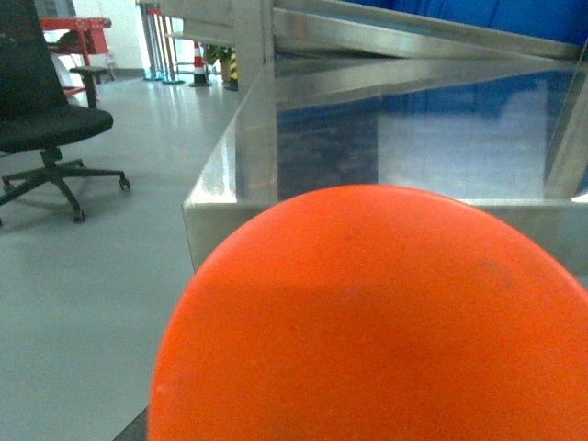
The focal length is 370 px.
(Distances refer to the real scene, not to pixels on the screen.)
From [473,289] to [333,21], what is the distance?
679 millimetres

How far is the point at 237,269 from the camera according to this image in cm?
6.7

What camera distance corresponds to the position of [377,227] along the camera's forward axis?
6.9 cm

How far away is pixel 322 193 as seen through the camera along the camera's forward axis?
80mm

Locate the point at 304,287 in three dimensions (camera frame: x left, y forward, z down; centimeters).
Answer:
(-0.1, 6.3, 1.0)

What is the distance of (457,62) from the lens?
63.2 centimetres

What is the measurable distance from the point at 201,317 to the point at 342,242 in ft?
0.092

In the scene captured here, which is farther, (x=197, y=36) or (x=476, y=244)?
(x=197, y=36)

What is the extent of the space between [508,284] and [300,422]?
4.0 centimetres

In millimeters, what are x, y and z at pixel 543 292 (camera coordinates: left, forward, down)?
(-40, 60, 11)

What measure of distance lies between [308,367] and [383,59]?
0.686 metres

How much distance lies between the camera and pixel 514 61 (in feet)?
2.139

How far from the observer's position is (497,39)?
0.674m

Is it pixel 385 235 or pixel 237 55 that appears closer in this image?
pixel 385 235

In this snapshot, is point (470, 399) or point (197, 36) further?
point (197, 36)

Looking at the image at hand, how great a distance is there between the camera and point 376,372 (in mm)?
56

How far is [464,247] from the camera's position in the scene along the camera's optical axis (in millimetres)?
65

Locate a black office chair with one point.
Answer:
(45, 119)
